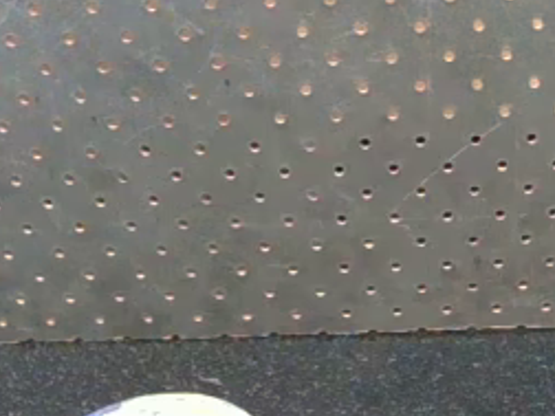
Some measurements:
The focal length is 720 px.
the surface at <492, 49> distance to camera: 31.5cm
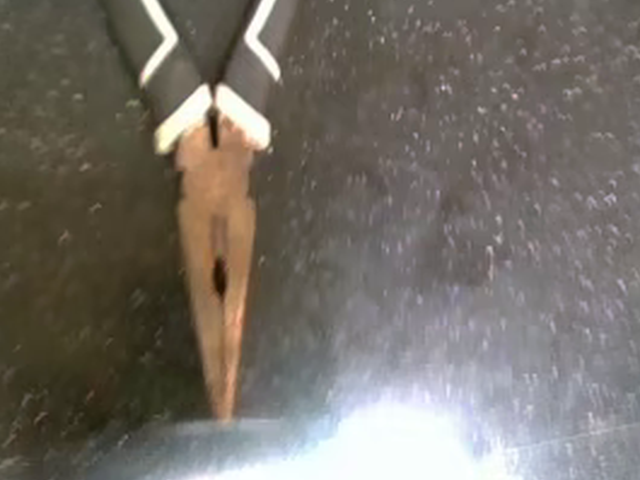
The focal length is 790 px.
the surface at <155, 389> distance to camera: 19.5cm
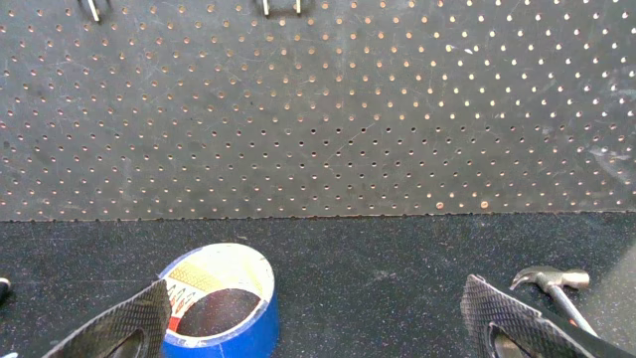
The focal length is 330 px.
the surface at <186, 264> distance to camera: 26.8cm
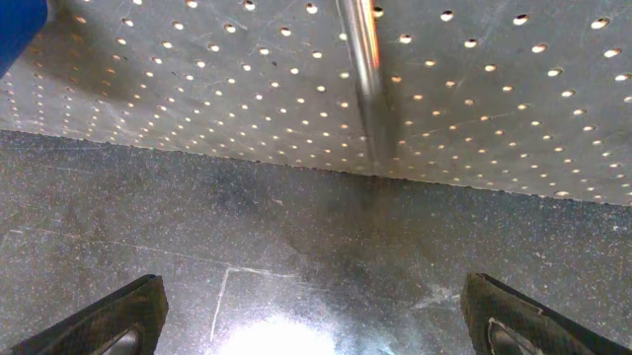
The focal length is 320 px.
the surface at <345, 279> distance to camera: 26.3cm
